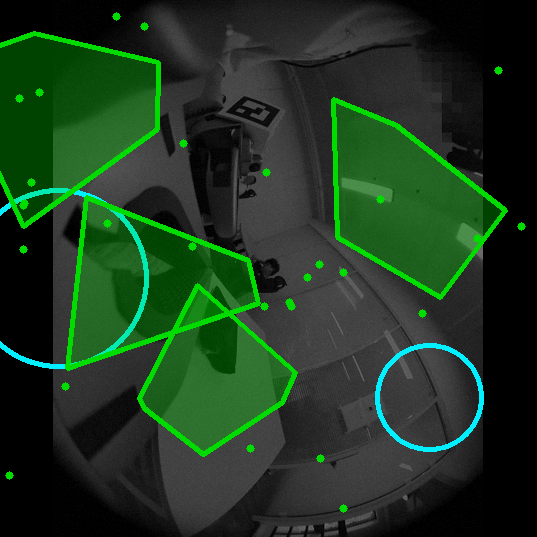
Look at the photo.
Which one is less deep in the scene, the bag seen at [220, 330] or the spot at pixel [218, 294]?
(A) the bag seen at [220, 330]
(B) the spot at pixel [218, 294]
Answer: A
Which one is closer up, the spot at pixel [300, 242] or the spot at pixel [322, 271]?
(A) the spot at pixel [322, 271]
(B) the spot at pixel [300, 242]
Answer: A
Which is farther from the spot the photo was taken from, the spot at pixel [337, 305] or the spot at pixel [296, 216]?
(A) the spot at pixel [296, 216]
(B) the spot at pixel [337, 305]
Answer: A
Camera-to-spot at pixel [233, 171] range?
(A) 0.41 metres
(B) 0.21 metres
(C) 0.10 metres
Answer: C
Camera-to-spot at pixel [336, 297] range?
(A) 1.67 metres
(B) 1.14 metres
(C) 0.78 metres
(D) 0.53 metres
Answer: A
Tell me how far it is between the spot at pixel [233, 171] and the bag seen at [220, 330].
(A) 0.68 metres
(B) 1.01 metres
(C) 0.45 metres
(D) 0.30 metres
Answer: C
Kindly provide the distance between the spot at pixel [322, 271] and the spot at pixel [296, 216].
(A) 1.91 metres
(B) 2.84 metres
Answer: A
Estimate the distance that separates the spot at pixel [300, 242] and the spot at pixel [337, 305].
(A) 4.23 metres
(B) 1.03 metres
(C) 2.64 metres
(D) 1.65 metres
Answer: D
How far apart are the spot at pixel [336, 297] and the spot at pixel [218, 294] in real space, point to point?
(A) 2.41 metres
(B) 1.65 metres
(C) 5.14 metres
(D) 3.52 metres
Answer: B
